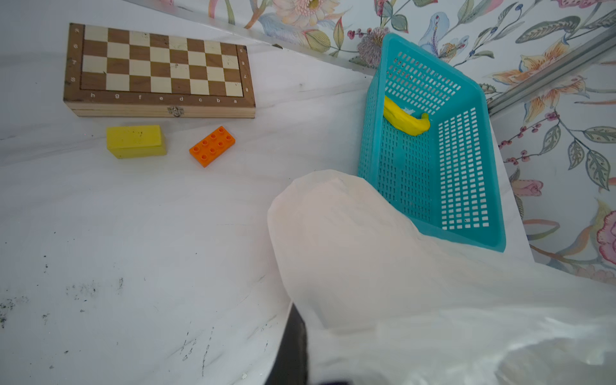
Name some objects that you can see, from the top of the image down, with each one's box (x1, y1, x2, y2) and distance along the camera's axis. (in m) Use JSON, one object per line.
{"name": "teal plastic basket", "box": [358, 34, 506, 252], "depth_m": 0.469}
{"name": "yellow toy banana", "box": [383, 97, 430, 136], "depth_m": 0.468}
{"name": "yellow block", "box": [107, 125, 167, 159], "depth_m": 0.280}
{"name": "orange toy brick", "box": [190, 126, 235, 167], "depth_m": 0.329}

